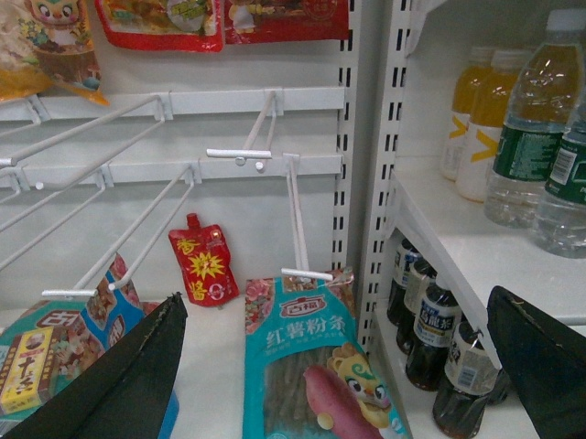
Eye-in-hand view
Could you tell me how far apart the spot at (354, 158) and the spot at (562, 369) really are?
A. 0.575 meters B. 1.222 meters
A

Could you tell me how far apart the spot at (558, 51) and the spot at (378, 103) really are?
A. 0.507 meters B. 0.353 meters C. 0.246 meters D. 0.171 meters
C

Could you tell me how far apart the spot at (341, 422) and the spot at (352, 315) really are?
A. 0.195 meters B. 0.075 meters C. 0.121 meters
A

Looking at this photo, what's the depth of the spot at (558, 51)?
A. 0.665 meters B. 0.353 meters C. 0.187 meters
B

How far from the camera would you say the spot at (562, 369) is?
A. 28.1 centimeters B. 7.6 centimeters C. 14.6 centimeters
B

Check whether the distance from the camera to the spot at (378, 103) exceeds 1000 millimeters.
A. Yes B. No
B

